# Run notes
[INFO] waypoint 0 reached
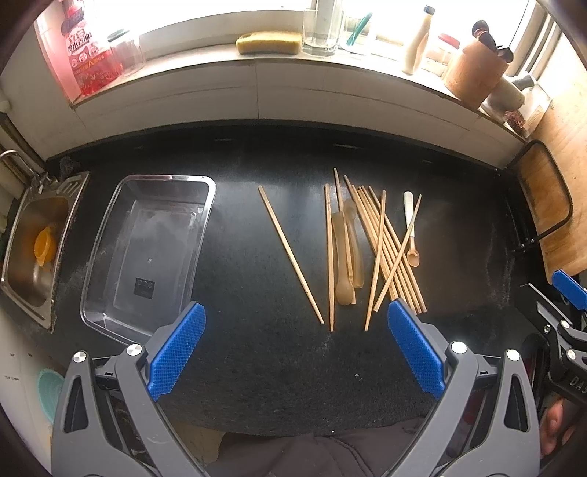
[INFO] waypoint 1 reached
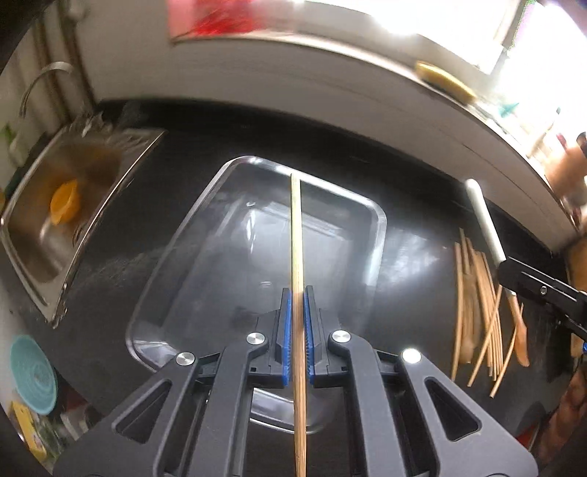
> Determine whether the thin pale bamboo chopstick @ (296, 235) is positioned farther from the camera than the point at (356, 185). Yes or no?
No.
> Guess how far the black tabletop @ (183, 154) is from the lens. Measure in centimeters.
32.9
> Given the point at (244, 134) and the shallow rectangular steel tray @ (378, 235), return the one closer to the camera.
shallow rectangular steel tray @ (378, 235)
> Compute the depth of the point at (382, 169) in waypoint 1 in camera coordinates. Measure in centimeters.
37.2
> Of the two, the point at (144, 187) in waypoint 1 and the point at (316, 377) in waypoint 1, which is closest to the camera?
point at (316, 377) in waypoint 1
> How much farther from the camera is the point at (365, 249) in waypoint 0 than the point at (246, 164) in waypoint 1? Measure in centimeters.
6.9
